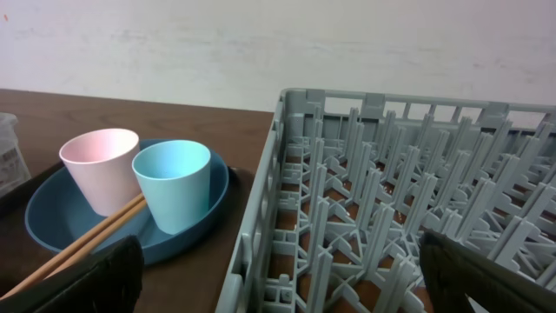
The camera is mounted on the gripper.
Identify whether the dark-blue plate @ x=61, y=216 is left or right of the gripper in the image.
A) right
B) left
B)
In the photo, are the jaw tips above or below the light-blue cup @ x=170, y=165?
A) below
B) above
A)
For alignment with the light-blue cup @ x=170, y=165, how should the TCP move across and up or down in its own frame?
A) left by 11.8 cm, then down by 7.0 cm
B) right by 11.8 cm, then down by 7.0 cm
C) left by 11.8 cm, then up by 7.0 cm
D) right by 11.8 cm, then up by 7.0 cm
A)
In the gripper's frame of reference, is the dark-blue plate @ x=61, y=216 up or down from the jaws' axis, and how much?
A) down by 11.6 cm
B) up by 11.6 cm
A)
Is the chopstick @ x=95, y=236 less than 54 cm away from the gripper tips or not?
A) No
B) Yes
B)
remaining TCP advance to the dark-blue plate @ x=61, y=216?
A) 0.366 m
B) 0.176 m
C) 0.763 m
B)
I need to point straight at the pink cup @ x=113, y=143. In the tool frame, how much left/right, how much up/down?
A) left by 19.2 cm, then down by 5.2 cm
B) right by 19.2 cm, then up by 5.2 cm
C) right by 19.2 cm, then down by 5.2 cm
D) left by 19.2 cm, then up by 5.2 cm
A)
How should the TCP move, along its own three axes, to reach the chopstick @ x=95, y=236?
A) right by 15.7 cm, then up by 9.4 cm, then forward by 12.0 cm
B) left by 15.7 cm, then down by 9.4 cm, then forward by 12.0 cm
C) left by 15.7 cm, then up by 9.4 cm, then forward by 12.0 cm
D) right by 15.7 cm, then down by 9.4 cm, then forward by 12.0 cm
B)
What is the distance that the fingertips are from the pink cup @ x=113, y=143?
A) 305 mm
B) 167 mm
A)
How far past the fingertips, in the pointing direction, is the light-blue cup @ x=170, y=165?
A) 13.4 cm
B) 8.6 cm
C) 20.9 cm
C)
